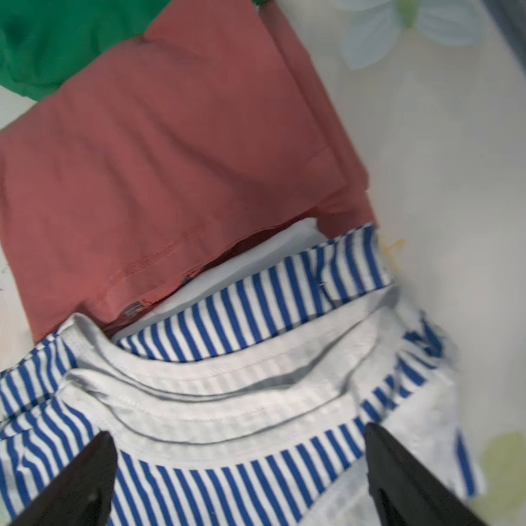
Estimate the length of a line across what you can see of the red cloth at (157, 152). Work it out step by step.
Actual size ≈ 16.5 cm
Edges: (114, 47), (205, 266)
Size in pixels = √((205 − 114)² + (266 − 47)²) = 237 px
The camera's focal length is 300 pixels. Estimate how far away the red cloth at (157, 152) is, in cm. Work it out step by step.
Distance from the camera = focal length × actual size / size in pixels = 300 × 16.5 / 237 = 20.9 cm
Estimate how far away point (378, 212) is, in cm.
19.8
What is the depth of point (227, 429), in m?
0.177
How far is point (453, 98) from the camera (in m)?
0.195
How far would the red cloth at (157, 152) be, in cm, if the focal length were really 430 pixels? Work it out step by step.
Distance from the camera = focal length × actual size / size in pixels = 430 × 16.5 / 237 = 29.9 cm
